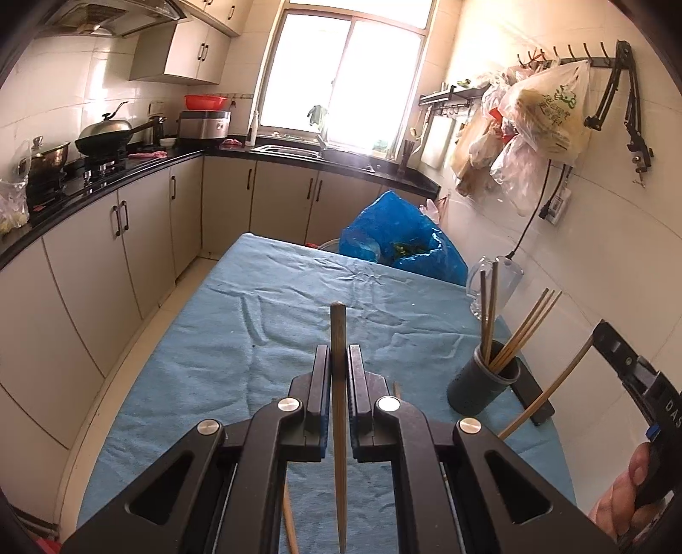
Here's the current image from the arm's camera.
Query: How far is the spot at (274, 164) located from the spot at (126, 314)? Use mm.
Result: About 1122 mm
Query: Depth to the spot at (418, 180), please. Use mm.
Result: About 1660 mm
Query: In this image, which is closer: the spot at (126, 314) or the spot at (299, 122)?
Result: The spot at (126, 314)
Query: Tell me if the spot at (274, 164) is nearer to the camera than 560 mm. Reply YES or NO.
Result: NO
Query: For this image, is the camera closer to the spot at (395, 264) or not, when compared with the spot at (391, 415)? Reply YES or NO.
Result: NO
